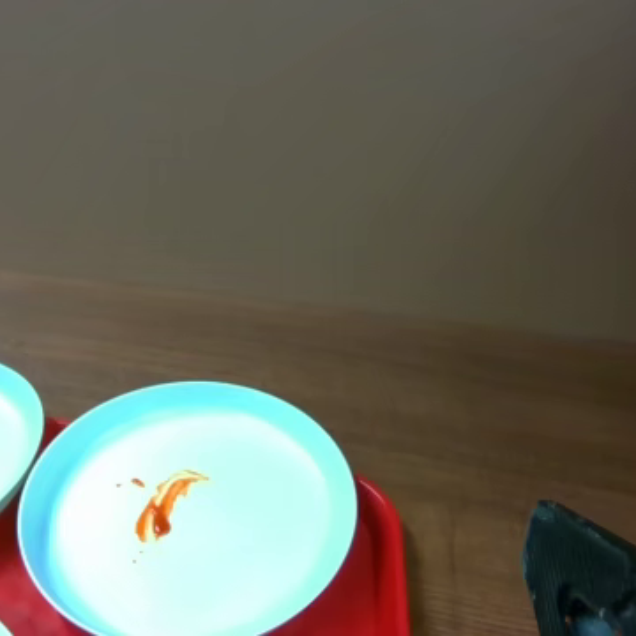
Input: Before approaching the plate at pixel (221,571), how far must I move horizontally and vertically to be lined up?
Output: left 15 mm, then down 169 mm
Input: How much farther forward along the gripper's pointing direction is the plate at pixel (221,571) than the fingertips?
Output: 140 mm
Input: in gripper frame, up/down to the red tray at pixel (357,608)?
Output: down 182 mm
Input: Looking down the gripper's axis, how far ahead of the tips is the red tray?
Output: 129 mm
